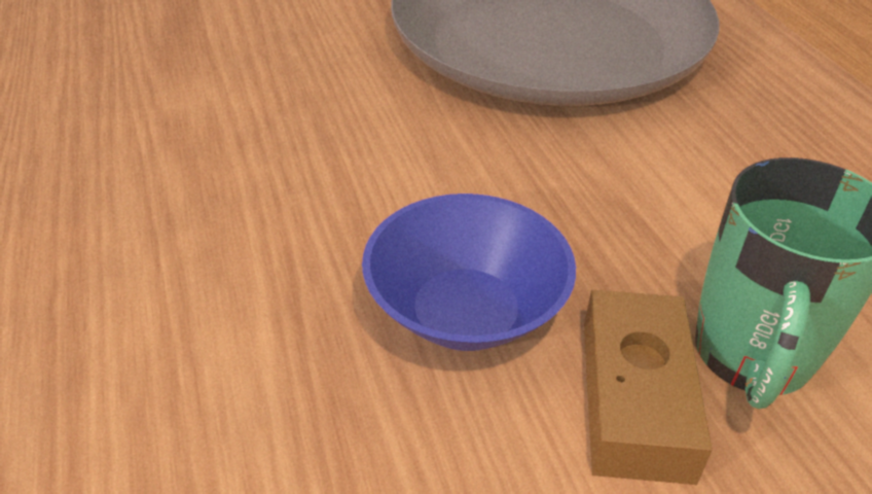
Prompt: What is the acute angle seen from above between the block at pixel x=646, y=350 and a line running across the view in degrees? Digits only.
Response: 85

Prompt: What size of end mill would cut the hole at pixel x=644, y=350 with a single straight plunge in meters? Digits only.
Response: 0.023

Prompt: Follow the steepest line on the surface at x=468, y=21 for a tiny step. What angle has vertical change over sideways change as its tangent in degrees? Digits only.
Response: 0

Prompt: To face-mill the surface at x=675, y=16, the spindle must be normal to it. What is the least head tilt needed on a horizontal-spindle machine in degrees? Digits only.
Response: 60

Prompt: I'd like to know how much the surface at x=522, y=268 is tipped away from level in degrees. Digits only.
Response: 53

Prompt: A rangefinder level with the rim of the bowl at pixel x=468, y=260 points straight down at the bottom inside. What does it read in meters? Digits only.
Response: 0.033

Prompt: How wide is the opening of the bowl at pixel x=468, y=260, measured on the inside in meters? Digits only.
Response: 0.101

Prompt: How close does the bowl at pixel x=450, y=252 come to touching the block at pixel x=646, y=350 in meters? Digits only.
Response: 0.013

